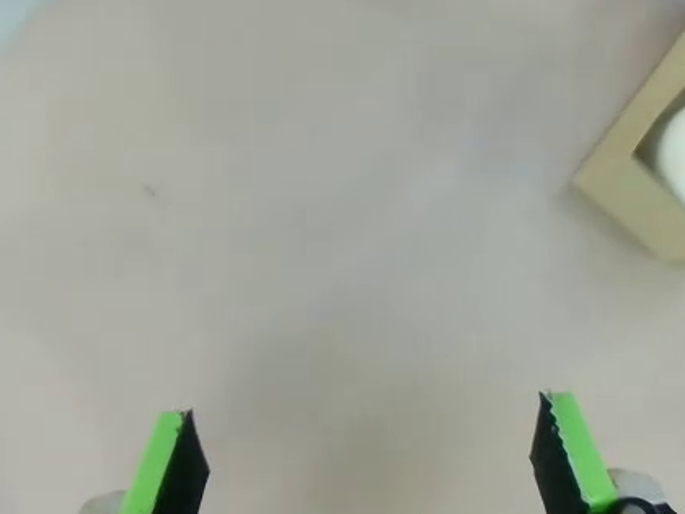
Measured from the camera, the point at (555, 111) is 360 mm away.
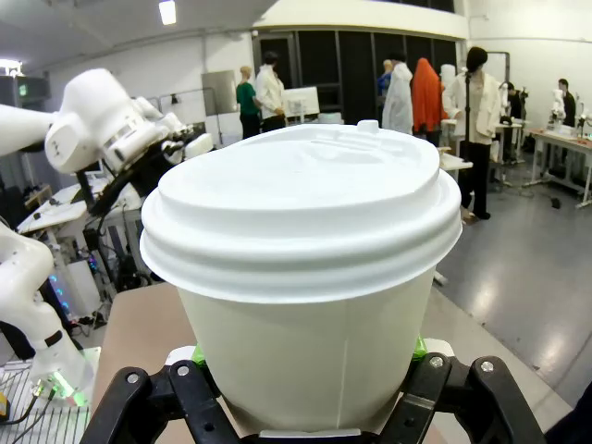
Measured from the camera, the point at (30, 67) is 3802 mm away.
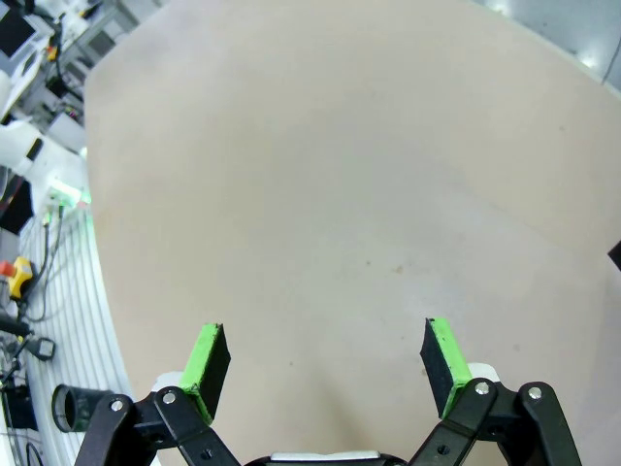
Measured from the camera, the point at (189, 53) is 539 mm away.
